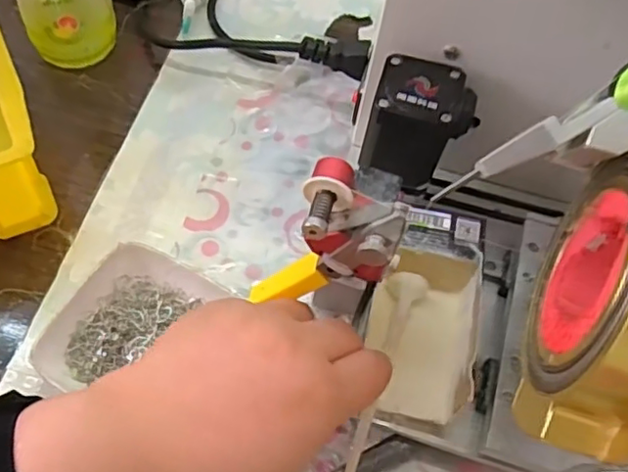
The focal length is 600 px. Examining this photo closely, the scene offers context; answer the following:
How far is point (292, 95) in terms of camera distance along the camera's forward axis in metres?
0.448

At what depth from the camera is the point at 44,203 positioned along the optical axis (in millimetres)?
373

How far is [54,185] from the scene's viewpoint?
1.283ft

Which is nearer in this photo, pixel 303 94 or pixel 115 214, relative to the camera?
pixel 115 214

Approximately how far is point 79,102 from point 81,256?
0.132 meters

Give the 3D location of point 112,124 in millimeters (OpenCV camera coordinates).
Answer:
(-146, -80, 427)

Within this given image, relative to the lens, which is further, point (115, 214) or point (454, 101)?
point (115, 214)

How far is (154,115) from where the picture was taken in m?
0.433

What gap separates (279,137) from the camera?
0.433m

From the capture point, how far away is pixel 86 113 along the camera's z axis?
0.430 meters

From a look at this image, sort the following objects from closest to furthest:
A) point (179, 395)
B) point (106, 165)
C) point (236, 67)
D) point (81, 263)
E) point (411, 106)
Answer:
point (179, 395)
point (411, 106)
point (81, 263)
point (106, 165)
point (236, 67)

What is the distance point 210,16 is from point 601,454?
417 mm

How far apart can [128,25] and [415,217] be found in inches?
11.58

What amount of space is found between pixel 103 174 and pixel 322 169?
224 millimetres

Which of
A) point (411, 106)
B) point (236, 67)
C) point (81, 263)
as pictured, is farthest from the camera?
point (236, 67)

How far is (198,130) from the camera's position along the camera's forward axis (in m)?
0.429

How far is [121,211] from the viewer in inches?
15.37

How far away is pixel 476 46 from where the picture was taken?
0.324m

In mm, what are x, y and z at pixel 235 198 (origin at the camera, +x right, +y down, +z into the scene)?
(-54, -25, 402)

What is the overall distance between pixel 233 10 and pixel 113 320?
0.287 m

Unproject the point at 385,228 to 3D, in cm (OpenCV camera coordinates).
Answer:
(2.6, -0.2, 23.0)

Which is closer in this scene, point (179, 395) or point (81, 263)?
point (179, 395)

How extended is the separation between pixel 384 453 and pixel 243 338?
0.454 feet
